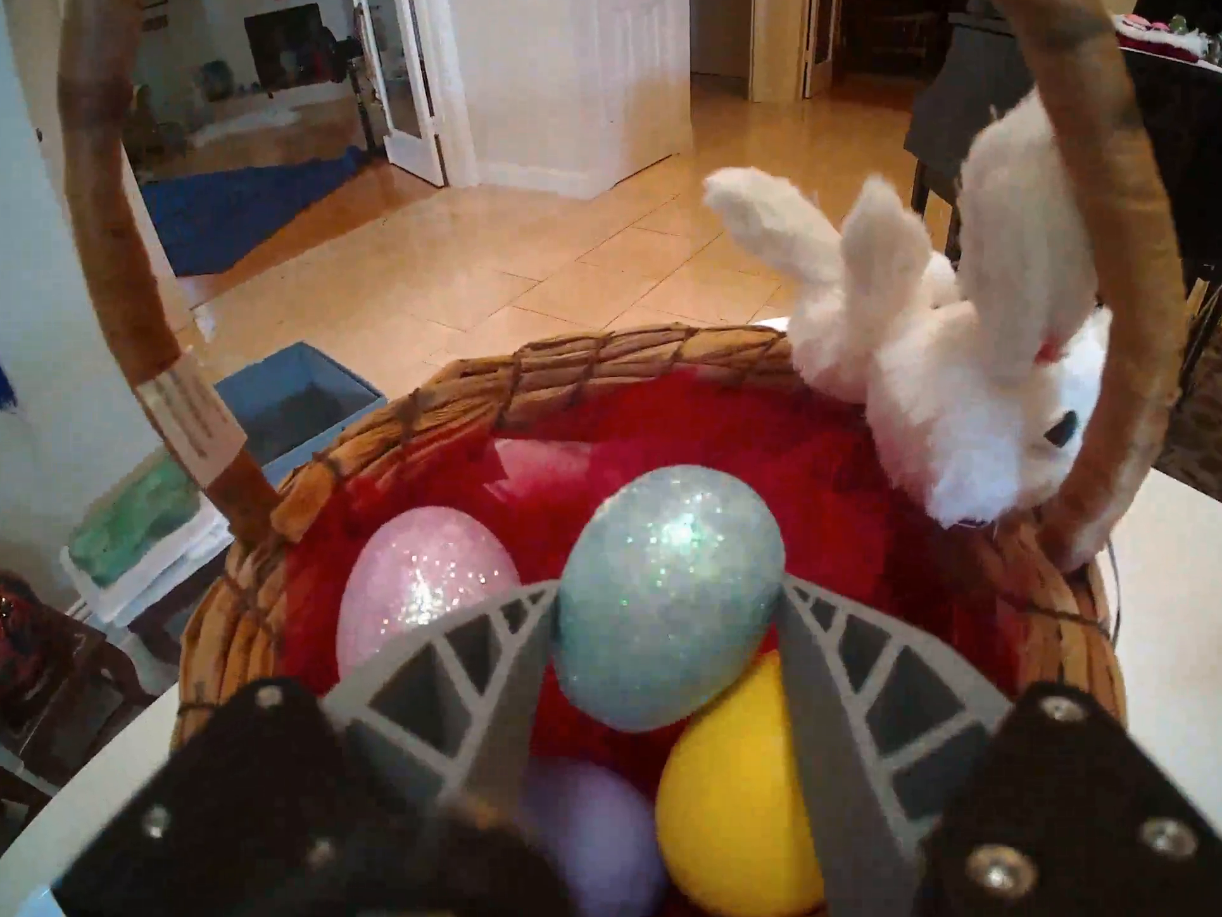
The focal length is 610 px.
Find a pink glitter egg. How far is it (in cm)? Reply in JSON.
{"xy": [420, 591], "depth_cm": 11.4}
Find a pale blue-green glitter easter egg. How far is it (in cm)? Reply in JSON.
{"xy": [670, 588], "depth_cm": 10.7}
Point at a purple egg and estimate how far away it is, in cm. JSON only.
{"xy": [586, 838], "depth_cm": 10.3}
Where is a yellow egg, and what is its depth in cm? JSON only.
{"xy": [737, 795], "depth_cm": 9.9}
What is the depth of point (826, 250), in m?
0.182
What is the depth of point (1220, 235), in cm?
82.9
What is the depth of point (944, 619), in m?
0.166
